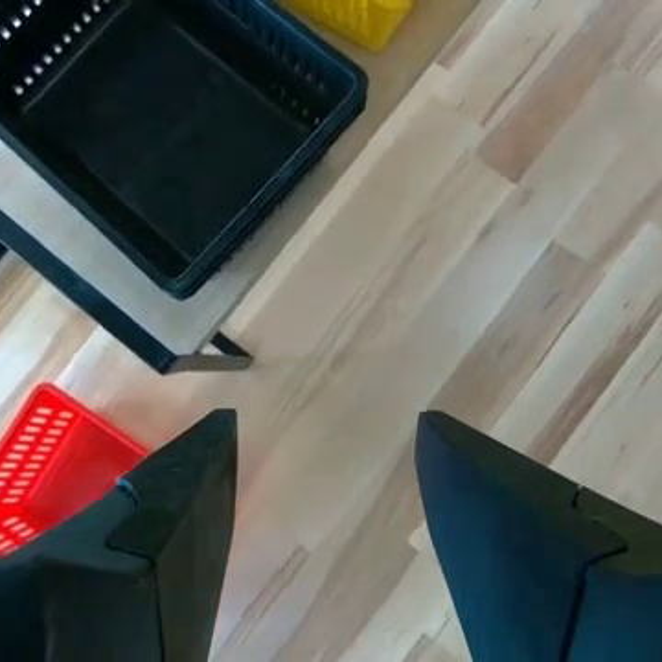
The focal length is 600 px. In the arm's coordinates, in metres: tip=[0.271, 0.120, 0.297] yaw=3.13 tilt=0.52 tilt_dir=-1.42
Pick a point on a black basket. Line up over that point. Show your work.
Black basket: at (144, 129)
Spot straight below the gripper: (342, 436)
Offset right in the picture ≈ -0.091 m
Offset up in the picture ≈ 0.144 m
Picture right, in the arm's axes = (cos(yaw), sin(yaw)) = (cos(3.13), sin(3.13)) = (-1.000, 0.012)
Picture up, in the arm's axes = (-sin(yaw), cos(yaw)) = (-0.012, -1.000)
Move = offset right × picture right + offset up × picture up = -0.091 × (-1.000, 0.012) + 0.144 × (-0.012, -1.000) = (0.089, -0.145) m
New position = tip + move = (0.271, 0.120) + (0.089, -0.145) = (0.360, -0.025) m
Distance to move = √(0.089² + (-0.145)²) = 0.170 m
Lined up to begin with (within 0.02 m)? 0.170 ≥ 0.02, so no
